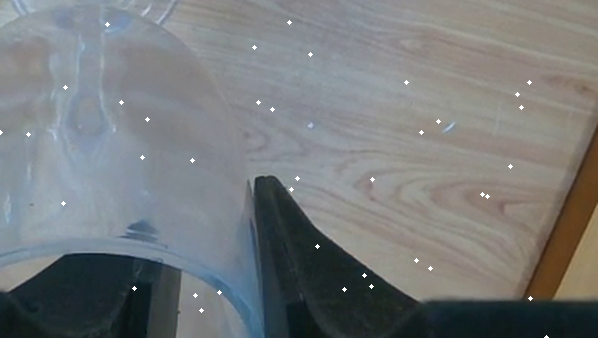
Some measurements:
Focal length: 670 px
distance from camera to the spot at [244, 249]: 11 centimetres.
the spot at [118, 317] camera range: 7 centimetres.
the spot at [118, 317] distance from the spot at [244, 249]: 4 centimetres.
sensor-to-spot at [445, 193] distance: 33 centimetres.
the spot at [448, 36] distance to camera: 29 centimetres.
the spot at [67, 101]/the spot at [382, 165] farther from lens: The spot at [382, 165].
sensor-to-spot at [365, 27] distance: 28 centimetres.
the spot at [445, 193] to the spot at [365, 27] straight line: 10 centimetres.
